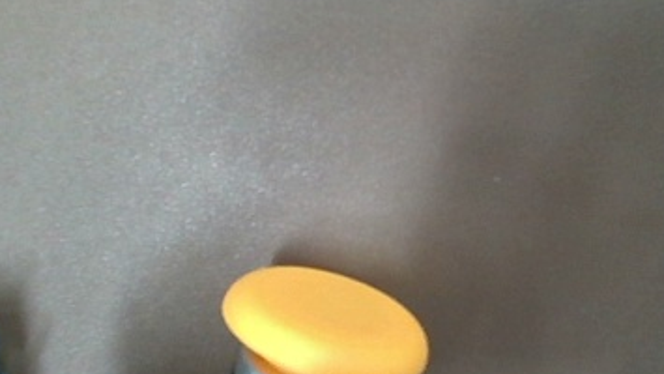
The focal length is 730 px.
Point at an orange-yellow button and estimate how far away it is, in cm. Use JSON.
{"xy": [322, 326], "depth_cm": 12.5}
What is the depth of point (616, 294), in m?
0.15
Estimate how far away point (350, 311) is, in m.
0.13
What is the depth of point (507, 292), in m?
0.15
